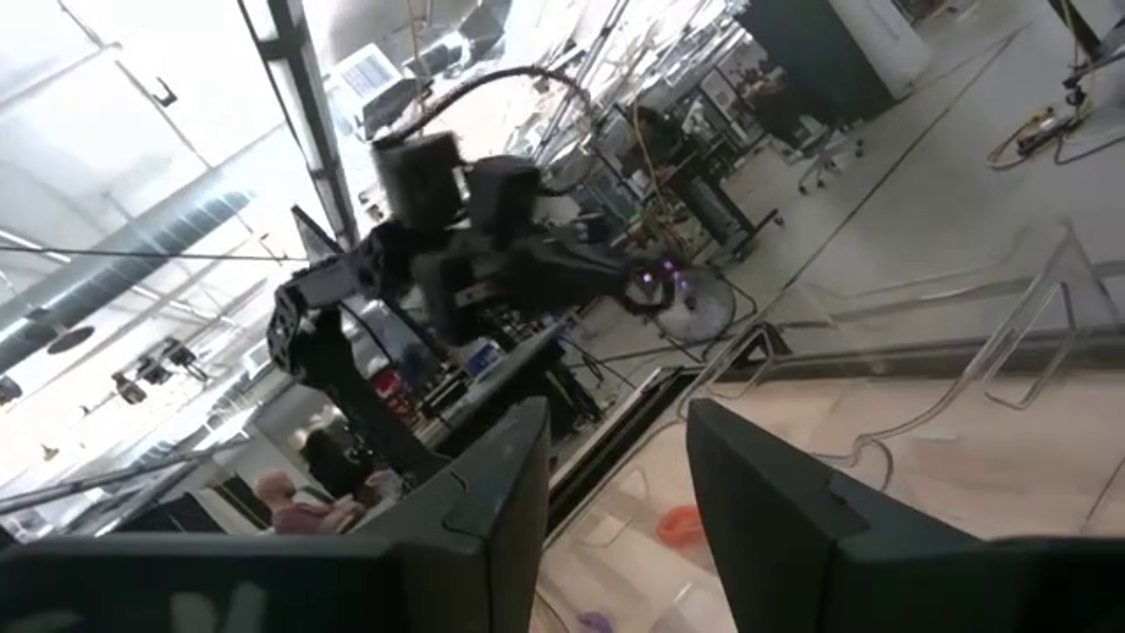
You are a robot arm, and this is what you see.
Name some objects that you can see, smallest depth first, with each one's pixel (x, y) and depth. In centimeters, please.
1. silver air duct: [30, 322], 301.2 cm
2. black cabinet: [820, 58], 446.8 cm
3. office chair: [834, 143], 455.7 cm

